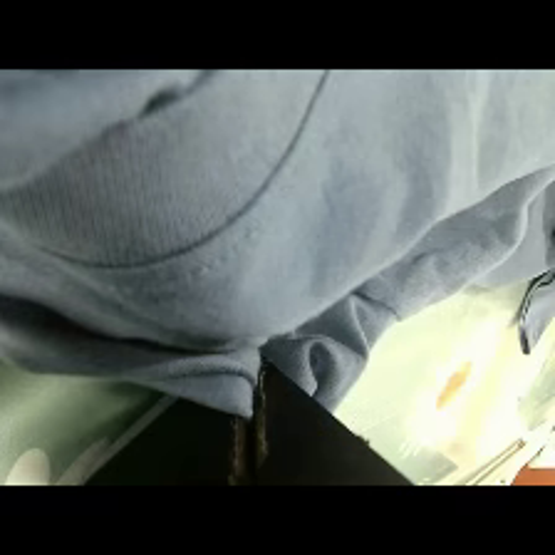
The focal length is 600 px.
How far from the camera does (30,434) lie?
14.9 centimetres

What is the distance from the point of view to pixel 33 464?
0.155m
